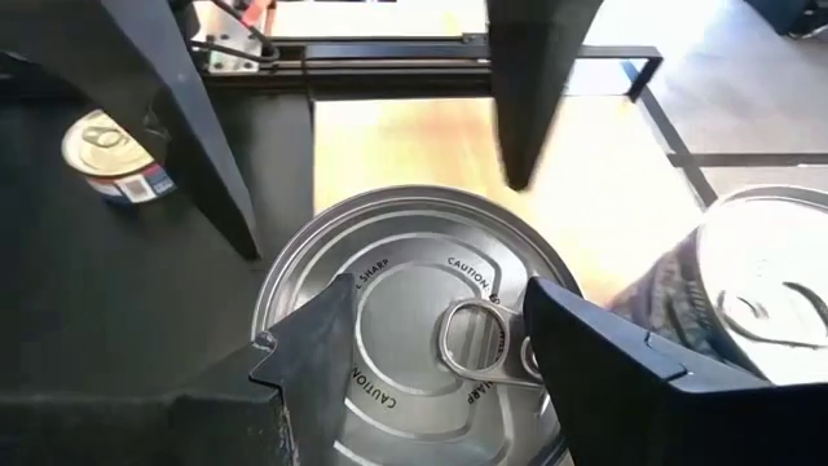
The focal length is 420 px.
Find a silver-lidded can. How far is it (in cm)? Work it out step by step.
Pixel: (122, 172)
Endpoints: (73, 124), (149, 200)
Apparent size = √((149 - 73)² + (200 - 124)²) = 107 px
Actual size ≈ 7.5 cm
Depth = focal length × actual size / apparent size = 420 × 7.5 / 107 = 29.4 cm
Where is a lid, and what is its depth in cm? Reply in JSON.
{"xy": [435, 250], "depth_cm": 11.9}
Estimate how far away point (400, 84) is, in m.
0.399
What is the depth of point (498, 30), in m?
0.100
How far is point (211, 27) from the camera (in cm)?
41.1
